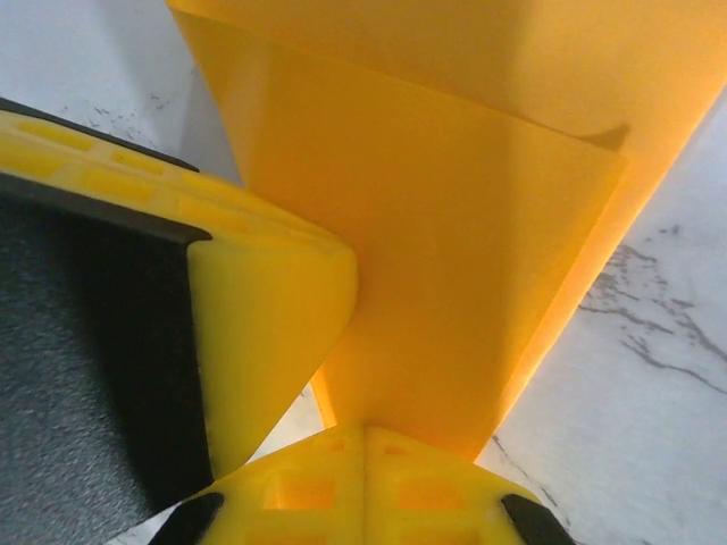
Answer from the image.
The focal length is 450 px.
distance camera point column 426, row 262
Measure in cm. 7.8
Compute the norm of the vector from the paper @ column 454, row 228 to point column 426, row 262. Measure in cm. 0.8
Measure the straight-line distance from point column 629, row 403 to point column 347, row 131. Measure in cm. 6.5
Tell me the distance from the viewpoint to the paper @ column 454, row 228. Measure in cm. 7.4
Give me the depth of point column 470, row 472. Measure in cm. 7.0
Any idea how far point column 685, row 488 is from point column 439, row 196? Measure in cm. 5.9
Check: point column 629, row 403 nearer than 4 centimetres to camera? No.
